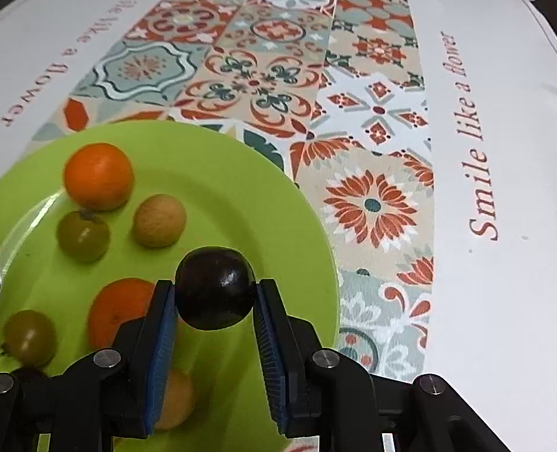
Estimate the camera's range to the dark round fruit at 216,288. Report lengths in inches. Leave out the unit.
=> 4.4
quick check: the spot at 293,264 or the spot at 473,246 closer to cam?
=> spot at 293,264
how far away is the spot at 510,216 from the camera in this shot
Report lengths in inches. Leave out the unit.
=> 8.8
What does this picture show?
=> It shows a black gripper at a dark round item above a green plate that holds several other small round items.
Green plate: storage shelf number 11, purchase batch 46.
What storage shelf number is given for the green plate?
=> Shelf number 11
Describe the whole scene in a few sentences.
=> A black two-fingered gripper reaches over a green plate and is positioned around a dark, shiny round item. Other round items in orange, olive green and tan sit on the plate. Beneath it is a white surface with a patterned band of floral tiles and red lettering.
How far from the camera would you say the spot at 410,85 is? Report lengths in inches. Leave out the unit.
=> 11.3
